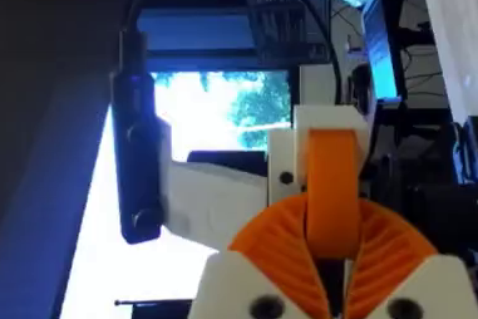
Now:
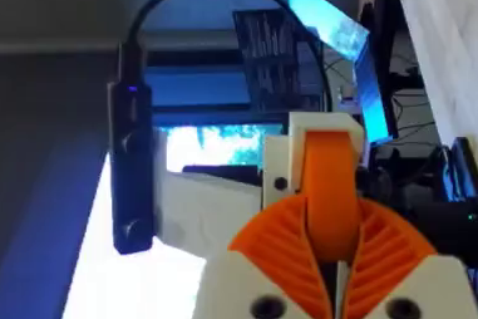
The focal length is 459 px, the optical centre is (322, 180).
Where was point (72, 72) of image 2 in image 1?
[70, 12]
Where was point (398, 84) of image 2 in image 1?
[408, 41]
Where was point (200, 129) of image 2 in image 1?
[202, 72]
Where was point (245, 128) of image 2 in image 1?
[250, 73]
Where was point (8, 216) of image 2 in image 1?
[13, 161]
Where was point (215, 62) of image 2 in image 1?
[217, 4]
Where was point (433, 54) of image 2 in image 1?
[448, 21]
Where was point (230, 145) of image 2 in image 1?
[234, 85]
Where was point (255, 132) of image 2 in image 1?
[260, 76]
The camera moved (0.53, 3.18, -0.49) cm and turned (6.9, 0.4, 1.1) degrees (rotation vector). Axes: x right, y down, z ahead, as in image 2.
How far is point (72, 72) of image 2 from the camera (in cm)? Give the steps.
Same point in image 1: (70, 12)
Lens distortion: small
Without the rotation = (70, 12) rotated by (-6.9, -0.4, -1.1) degrees = (72, 76)
Shift in y = 76 − 72 = 4 px, too small to triangulate
Depth by eye ≈ 317.6 cm
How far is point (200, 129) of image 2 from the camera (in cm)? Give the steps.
Same point in image 1: (202, 72)
Lens distortion: small
Without the rotation = (202, 72) rotated by (-6.9, -0.4, -1.1) degrees = (200, 131)
Shift in y = 131 − 129 = 2 px, too small to triangulate
Depth by eye ≈ 331.8 cm
